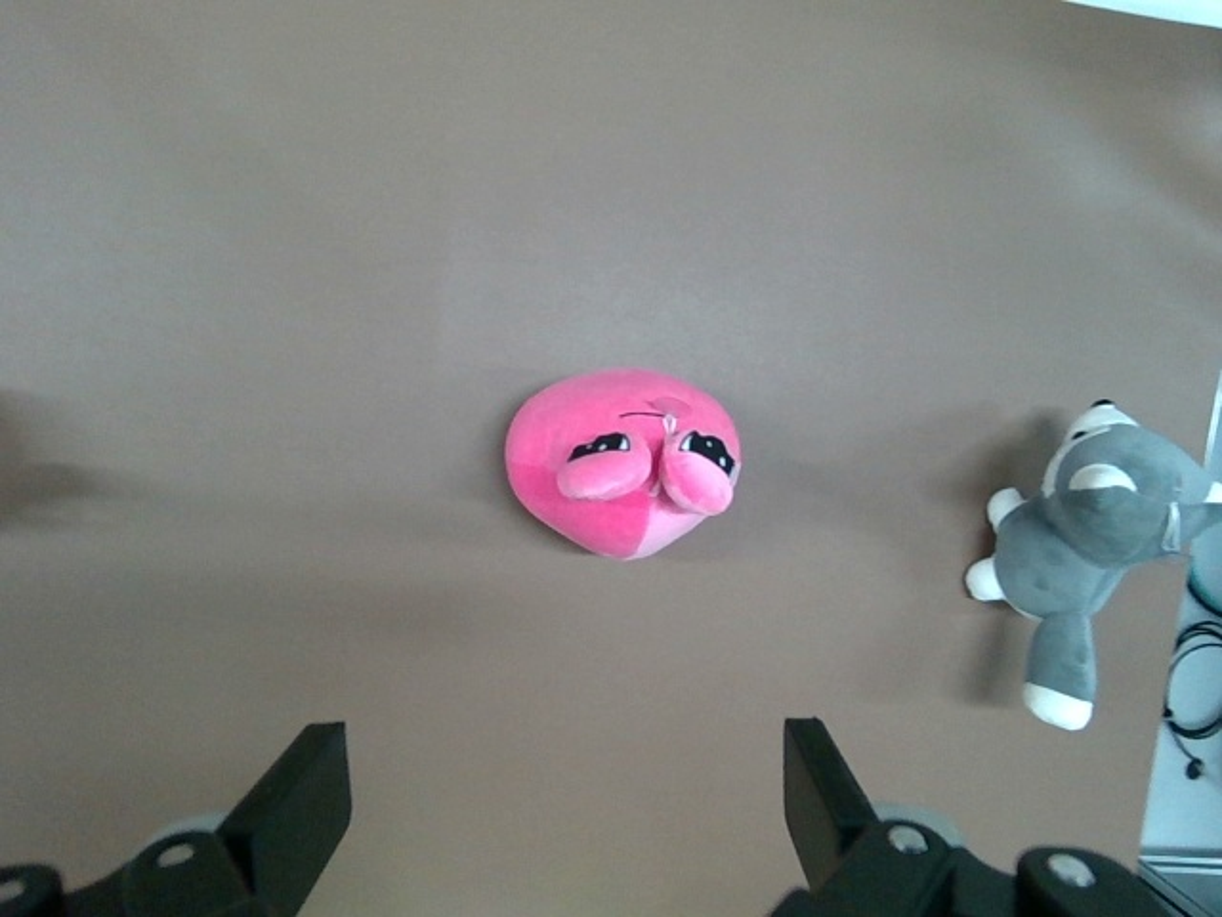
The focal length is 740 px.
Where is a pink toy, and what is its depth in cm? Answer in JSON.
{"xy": [621, 457], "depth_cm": 47.3}
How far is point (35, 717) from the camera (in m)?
0.629
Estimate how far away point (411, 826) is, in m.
0.677
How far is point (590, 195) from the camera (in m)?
0.646
